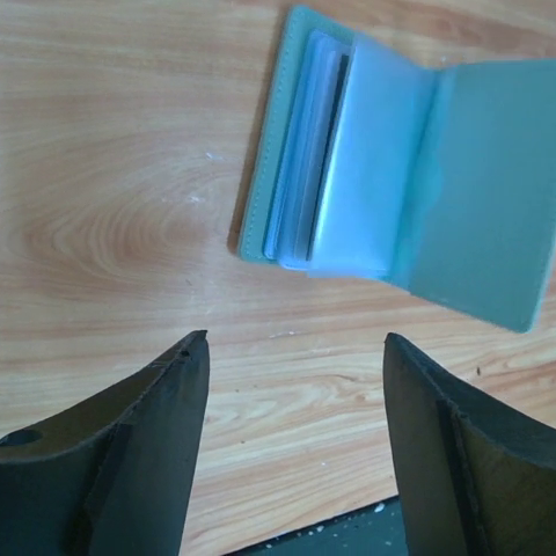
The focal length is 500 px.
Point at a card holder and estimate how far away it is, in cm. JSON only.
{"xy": [415, 176], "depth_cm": 22.7}
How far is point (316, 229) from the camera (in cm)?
20.0
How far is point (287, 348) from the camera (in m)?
0.242
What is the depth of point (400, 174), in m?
0.223
